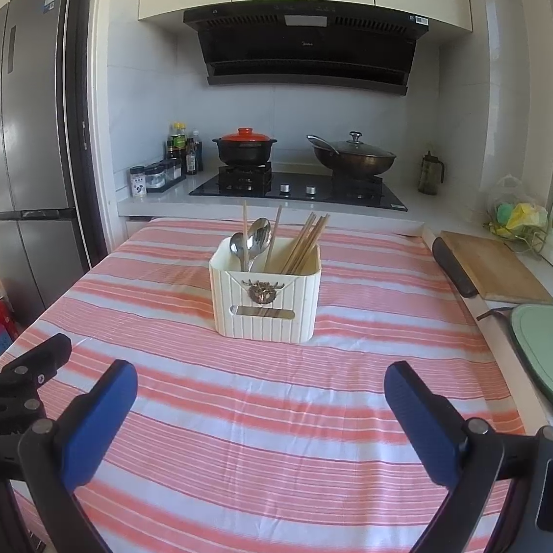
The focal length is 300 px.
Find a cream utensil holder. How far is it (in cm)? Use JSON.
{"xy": [258, 306], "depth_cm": 44.1}
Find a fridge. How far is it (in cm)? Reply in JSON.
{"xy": [37, 144], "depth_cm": 84.8}
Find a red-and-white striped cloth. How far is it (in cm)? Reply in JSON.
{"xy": [249, 454], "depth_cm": 30.2}
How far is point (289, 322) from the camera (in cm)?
44.9
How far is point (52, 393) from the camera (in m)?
0.346
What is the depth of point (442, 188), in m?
1.103
